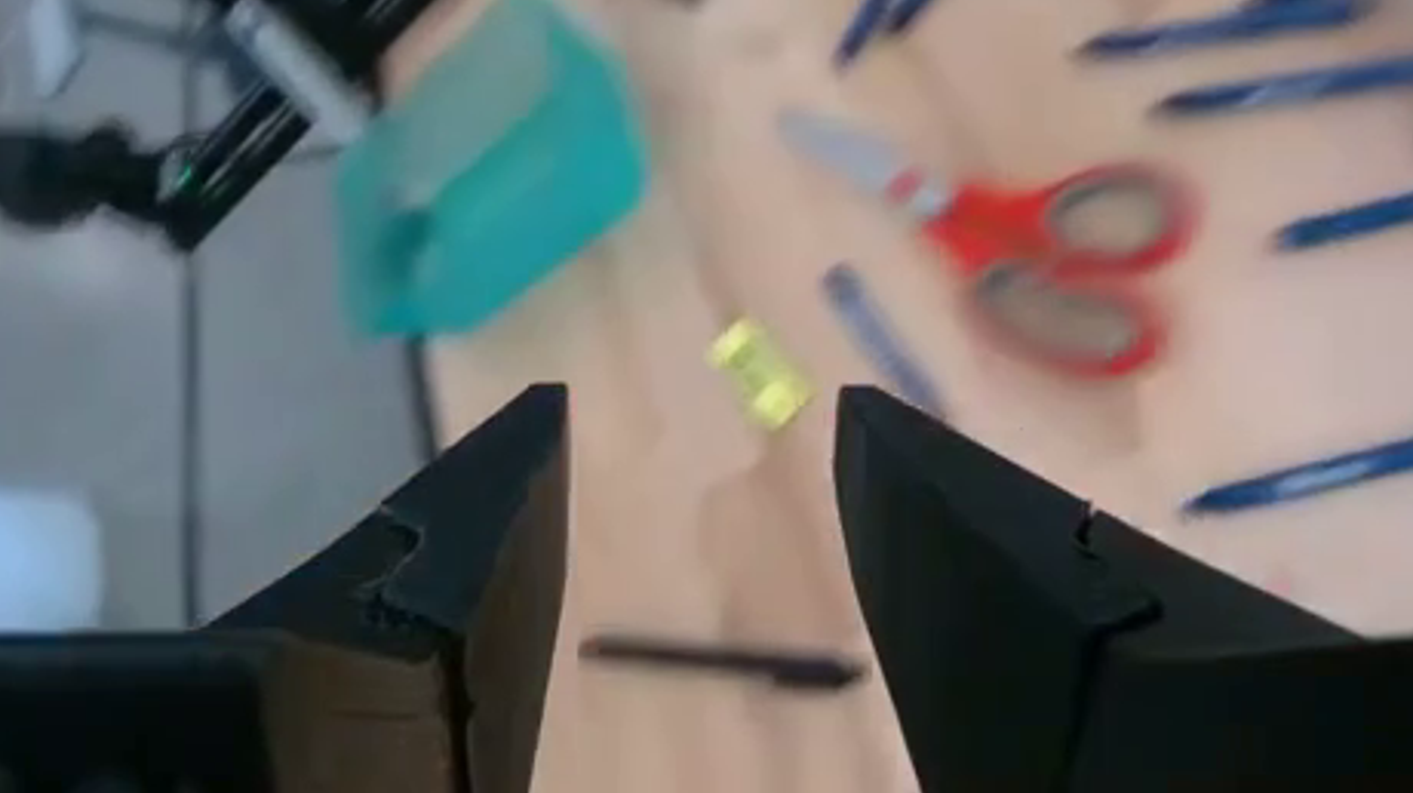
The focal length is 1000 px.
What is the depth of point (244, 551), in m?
2.274
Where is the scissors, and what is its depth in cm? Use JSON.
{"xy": [1045, 244], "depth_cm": 36.1}
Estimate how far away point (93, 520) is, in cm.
280.0
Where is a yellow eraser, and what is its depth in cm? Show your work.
Position in the image: (744, 355)
Edges: (722, 332), (795, 416)
Size in pixels = sqrt((795 - 722)^2 + (416 - 332)^2) = 111 px
Physical size ≈ 5.1 cm
Depth = focal length * physical size / size in pixels = 1000 * 5.1 / 111 = 45.9 cm
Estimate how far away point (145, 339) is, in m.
2.914
